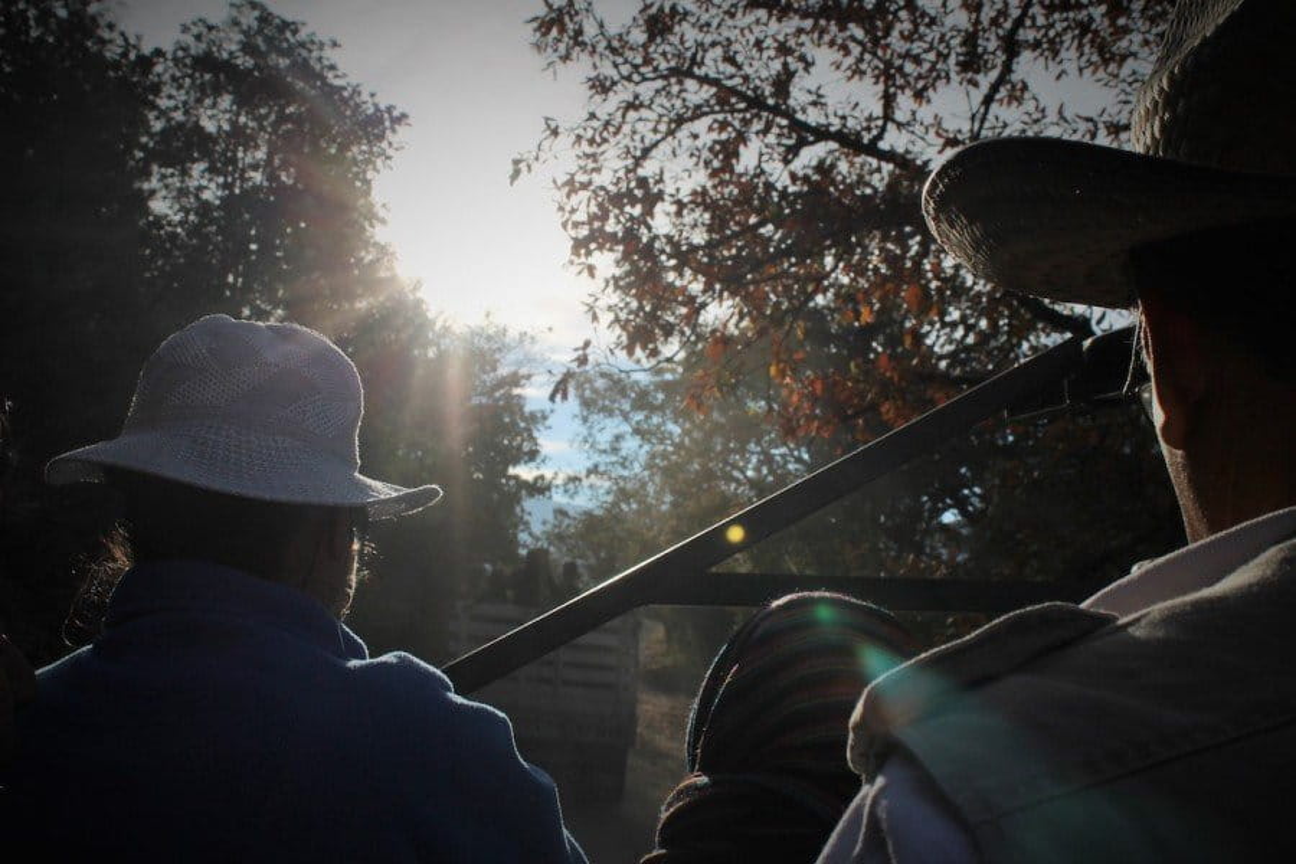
1. Longest side of the white bucket hat seen at (249, 422) — how long?
33.0 centimetres
2. depth of the bucket hat brim seen at (241, 467)
75.4 centimetres
3. Okay, and how long is the bucket hat brim seen at (241, 467)?
31.0 centimetres
